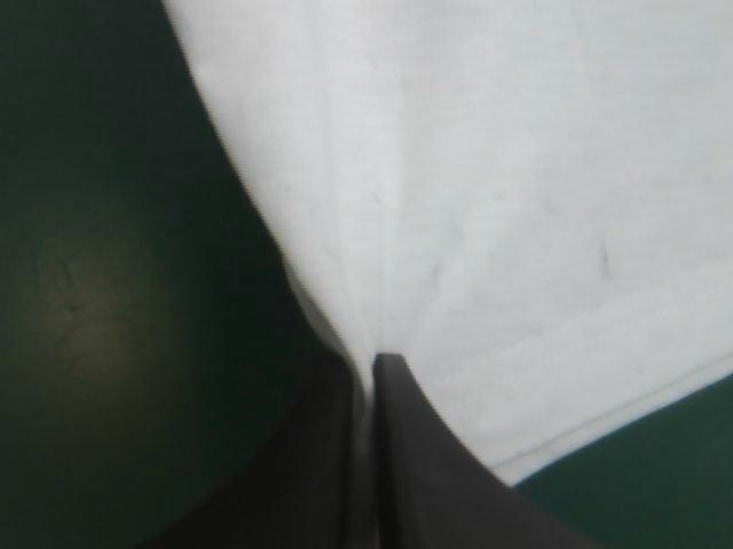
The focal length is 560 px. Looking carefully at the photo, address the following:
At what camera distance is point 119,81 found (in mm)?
151

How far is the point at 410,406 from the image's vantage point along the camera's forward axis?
93 millimetres

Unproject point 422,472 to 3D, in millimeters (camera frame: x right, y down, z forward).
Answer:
(8, 30, 74)

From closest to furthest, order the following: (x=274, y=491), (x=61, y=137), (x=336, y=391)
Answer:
1. (x=274, y=491)
2. (x=336, y=391)
3. (x=61, y=137)

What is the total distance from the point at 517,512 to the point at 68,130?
0.463 ft

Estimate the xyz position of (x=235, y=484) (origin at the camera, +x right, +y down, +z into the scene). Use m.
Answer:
(-0.016, 0.030, 0.071)

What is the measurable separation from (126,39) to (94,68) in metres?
0.01

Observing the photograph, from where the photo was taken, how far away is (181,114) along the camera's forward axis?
0.500 ft

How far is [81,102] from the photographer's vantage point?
150 millimetres

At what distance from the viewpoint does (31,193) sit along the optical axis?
0.494 feet

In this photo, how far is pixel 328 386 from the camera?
100mm

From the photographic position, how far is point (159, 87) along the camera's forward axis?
0.15m

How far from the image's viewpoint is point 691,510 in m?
0.18

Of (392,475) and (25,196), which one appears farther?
(25,196)

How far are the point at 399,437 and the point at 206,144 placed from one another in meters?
0.10

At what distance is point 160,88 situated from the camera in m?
0.15

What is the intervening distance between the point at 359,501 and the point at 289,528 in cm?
4.0

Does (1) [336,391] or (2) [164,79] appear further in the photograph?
(2) [164,79]

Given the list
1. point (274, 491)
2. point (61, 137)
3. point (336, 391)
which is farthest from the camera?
point (61, 137)

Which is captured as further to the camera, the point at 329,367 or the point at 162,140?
the point at 162,140

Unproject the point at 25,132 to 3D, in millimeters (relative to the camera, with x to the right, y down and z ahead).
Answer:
(-88, -30, 149)

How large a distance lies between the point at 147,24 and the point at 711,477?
8.46 inches

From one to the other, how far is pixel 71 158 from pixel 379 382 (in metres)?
0.10
